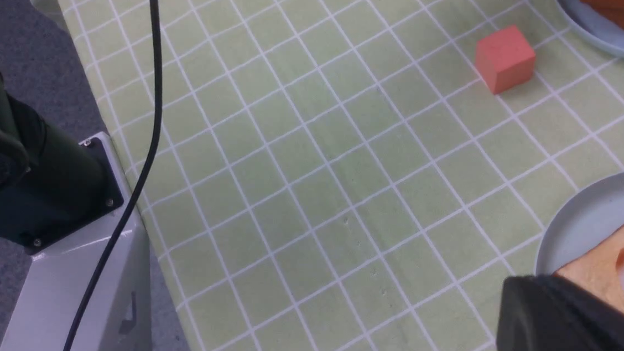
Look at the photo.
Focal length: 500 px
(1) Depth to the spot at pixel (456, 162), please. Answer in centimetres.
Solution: ~41.8 cm
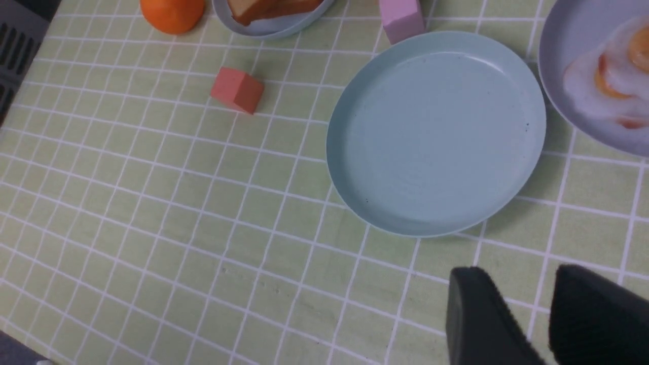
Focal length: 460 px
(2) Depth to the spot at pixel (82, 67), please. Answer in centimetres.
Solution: ~67.5 cm
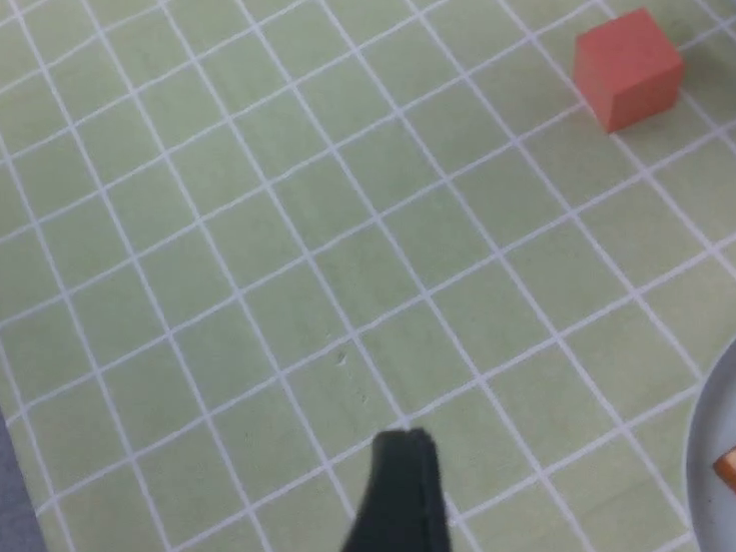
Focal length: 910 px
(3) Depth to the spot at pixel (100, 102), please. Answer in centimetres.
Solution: ~50.8 cm
